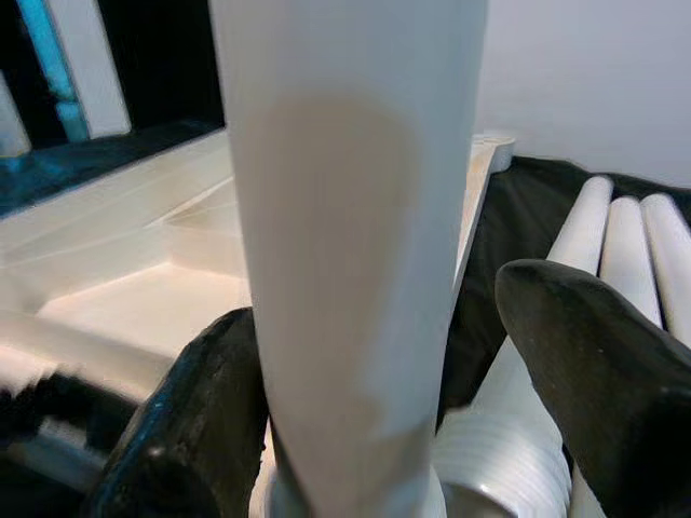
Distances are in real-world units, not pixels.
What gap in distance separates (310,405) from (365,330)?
17 mm

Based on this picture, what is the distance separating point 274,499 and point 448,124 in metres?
0.074

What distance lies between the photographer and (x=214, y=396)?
0.063 m

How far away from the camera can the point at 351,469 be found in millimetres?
72

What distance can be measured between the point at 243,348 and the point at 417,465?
38 mm

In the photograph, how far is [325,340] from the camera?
0.063 meters

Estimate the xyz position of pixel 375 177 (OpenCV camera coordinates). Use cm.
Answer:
(0.4, -1.0, 5.5)

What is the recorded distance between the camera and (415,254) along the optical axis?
0.061 meters

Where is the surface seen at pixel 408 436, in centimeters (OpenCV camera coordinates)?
(1.0, 3.1, 7.4)

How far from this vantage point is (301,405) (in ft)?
0.226

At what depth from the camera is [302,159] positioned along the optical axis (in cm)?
5.4

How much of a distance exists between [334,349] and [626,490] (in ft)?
0.152

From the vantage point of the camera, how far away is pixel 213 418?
0.062 metres

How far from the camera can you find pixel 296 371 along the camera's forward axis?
0.067 metres

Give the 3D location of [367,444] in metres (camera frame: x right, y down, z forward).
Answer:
(0.003, 0.031, 0.071)

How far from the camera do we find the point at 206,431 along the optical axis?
60 mm

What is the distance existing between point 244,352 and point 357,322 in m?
0.021
